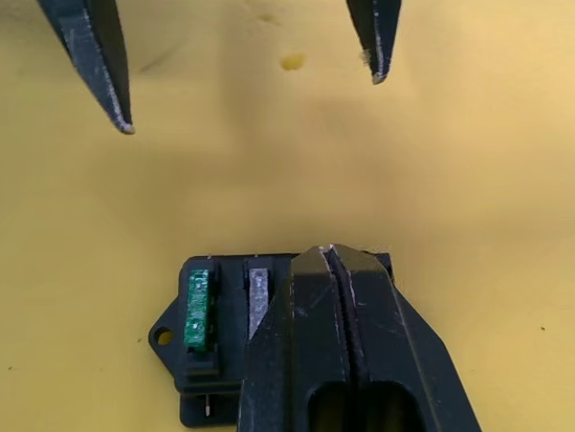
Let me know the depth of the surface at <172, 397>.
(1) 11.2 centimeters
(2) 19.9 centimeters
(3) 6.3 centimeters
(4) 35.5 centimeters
(1)

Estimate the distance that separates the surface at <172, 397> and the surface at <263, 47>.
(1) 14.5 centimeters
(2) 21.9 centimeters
(1)

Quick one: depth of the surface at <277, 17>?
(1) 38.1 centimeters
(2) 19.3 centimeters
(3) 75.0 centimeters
(2)

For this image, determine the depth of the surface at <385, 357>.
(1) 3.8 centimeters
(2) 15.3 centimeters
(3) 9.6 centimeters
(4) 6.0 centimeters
(4)

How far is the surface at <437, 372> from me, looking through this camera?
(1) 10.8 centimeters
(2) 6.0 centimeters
(2)

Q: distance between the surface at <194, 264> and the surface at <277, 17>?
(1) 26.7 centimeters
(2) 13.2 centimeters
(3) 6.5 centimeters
(2)

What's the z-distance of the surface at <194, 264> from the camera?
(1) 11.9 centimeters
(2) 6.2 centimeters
(1)

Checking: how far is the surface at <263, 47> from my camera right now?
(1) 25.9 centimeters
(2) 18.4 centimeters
(2)

